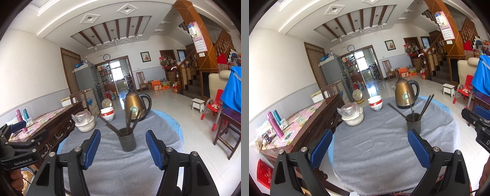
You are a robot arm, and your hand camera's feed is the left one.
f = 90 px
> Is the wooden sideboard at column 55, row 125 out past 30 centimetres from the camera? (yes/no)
Yes
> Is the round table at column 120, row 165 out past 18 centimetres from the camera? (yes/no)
Yes
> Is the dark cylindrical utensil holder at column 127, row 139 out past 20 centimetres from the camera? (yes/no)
Yes
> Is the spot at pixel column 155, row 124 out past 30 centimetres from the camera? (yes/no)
Yes
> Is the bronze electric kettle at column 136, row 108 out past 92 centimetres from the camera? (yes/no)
No
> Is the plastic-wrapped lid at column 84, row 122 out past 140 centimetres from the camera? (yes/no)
No
